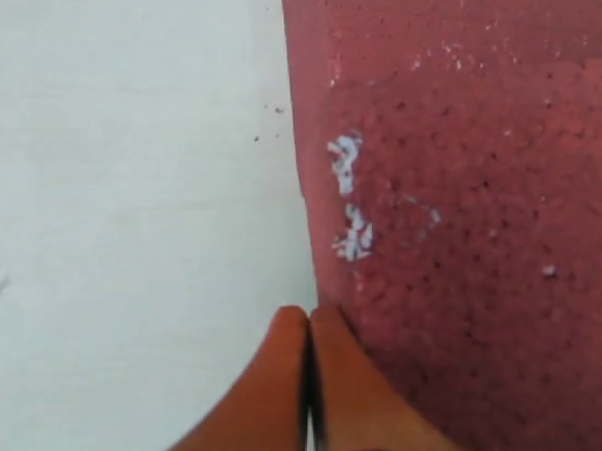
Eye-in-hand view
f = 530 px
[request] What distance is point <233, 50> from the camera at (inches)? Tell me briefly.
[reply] Point <233, 50> appears at a camera distance of 10.4 in.
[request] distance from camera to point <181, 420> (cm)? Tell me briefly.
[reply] The camera sees point <181, 420> at a depth of 24.4 cm.
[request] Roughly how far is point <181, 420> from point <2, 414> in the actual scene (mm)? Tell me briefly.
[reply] Point <181, 420> and point <2, 414> sit about 71 mm from each other.
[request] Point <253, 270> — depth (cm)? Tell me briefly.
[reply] Measured from the camera, point <253, 270> is 26.2 cm away.
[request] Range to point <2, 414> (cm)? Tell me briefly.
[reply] Looking through the camera, point <2, 414> is about 21.7 cm away.
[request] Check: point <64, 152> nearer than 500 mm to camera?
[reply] Yes
